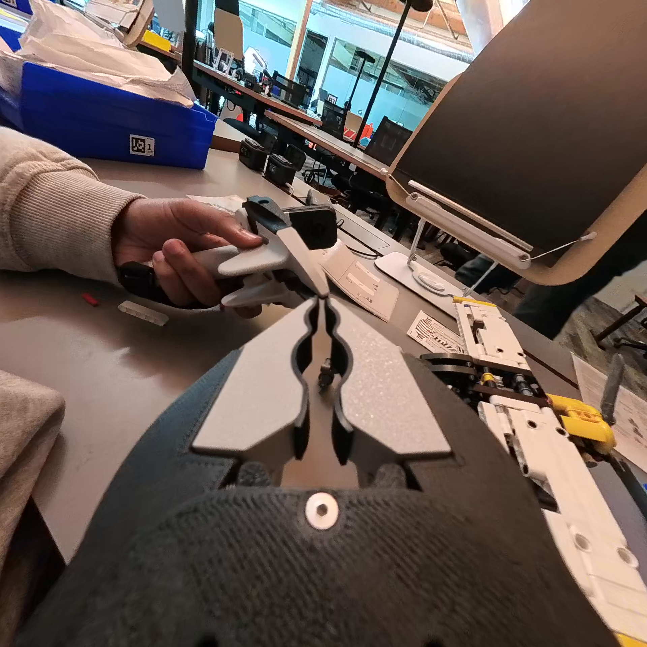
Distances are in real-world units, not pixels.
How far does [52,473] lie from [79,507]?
24 millimetres

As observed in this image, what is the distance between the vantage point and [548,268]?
0.393 metres

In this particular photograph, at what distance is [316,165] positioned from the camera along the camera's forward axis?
3.562 m

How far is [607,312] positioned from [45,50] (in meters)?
6.964

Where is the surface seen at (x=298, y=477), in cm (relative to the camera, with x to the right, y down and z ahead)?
(-1.8, 10.6, 18.7)

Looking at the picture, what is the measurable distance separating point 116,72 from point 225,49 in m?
2.582

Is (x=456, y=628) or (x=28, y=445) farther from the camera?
(x=28, y=445)

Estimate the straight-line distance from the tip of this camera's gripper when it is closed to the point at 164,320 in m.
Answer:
0.164

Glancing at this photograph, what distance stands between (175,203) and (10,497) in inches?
7.61

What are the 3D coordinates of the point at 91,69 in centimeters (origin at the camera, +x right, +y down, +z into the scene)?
(-33.0, -36.1, 38.6)

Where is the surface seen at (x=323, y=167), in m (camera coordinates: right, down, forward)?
(-0.003, -2.348, 4.099)

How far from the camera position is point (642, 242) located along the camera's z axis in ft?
2.617

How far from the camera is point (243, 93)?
7.190 feet

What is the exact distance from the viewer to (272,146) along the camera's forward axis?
28.51 inches

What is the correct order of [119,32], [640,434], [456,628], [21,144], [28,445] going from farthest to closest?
[119,32] → [640,434] → [21,144] → [28,445] → [456,628]

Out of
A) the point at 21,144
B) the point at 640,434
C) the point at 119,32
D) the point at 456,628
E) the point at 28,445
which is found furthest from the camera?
the point at 119,32

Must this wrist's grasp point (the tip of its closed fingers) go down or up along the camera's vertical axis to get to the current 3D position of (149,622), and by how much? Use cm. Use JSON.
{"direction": "down", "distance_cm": 5.6}

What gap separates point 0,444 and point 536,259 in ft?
1.799

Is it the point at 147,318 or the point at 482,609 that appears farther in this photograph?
the point at 147,318

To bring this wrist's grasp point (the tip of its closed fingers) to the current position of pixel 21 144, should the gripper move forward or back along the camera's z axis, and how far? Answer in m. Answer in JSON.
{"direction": "forward", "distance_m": 0.049}

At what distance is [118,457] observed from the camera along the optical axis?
0.158 m

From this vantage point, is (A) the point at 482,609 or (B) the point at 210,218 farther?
(B) the point at 210,218

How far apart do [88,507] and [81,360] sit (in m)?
0.100

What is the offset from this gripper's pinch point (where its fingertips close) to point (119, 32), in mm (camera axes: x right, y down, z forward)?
(-614, -860, 663)

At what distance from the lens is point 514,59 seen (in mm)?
422

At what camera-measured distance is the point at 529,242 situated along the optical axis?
0.397m

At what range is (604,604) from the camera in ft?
0.340
